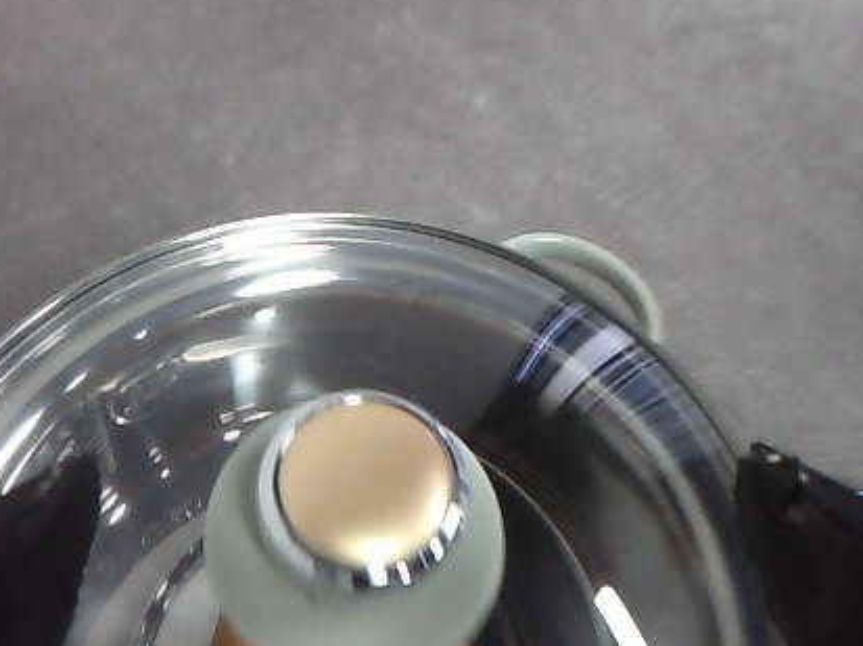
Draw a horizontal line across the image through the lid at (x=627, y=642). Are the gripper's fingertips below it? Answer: No.
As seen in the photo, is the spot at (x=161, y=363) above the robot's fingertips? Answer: Yes.
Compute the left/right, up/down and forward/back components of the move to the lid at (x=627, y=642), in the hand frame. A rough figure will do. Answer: It needs 68 millimeters to the right, 148 millimeters down and 139 millimeters forward.
